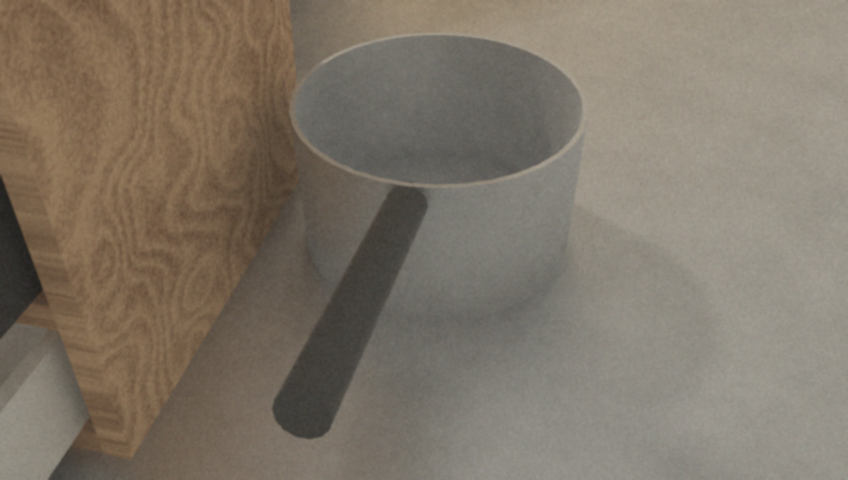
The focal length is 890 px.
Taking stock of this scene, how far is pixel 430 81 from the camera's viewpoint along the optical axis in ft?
1.947

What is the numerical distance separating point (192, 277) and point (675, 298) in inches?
10.79

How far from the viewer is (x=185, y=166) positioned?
0.442 meters

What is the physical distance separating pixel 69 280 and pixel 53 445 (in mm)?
96

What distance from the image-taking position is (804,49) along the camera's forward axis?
75.9cm

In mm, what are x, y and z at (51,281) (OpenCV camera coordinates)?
(-151, 17, 362)

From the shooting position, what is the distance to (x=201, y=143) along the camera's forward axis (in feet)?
1.495

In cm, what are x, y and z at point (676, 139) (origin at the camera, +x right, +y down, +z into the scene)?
(18.5, -7.3, 65.2)

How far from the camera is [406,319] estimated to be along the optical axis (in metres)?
0.508

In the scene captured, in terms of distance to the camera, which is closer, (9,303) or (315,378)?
(315,378)

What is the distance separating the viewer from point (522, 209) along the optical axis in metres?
0.469

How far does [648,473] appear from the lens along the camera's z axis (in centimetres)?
42.7

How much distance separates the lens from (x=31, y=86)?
0.316m

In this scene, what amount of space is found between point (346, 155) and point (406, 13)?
10.47 inches

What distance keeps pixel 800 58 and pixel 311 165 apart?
475mm

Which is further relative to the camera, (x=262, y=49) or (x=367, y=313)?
(x=262, y=49)

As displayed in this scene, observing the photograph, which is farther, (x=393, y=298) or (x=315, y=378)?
(x=393, y=298)

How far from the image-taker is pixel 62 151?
0.340 metres

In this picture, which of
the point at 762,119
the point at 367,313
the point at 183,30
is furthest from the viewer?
the point at 762,119

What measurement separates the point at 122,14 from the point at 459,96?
276 millimetres

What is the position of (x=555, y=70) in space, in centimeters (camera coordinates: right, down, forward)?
(8.0, -10.3, 54.2)

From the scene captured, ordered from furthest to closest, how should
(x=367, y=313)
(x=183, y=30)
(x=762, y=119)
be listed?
(x=762, y=119) > (x=183, y=30) > (x=367, y=313)

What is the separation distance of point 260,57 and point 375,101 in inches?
3.94
